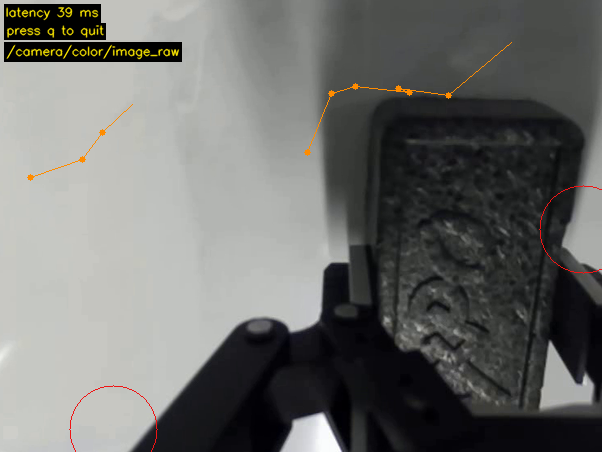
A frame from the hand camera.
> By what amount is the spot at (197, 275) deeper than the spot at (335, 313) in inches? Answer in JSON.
{"value_in": 2.0}
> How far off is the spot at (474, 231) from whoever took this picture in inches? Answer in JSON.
{"value_in": 5.3}
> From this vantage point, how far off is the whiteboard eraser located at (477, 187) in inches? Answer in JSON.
{"value_in": 5.2}
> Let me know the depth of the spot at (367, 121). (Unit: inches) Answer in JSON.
{"value_in": 6.0}
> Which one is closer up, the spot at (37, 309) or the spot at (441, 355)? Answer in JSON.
{"value": "spot at (441, 355)"}
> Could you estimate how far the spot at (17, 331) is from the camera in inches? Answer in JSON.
{"value_in": 7.3}
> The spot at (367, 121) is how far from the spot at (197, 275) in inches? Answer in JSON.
{"value_in": 2.7}
